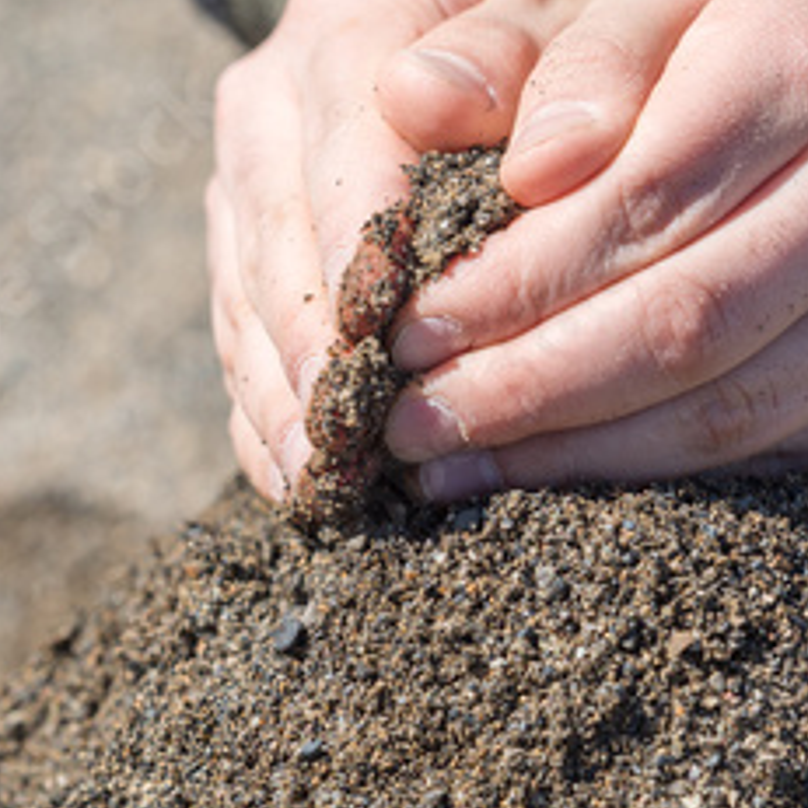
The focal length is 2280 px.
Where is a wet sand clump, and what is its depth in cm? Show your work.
Pixel: (365, 330)
Edges: (309, 529), (459, 152)
Apparent size = √((459 − 309)² + (529 − 152)²) = 406 px
Actual size ≈ 6.0 cm
Distance from the camera = focal length × actual size / apparent size = 2280 × 6.0 / 406 = 33.7 cm
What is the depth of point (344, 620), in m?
0.34
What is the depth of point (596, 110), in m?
0.34
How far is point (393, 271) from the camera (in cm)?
33.5
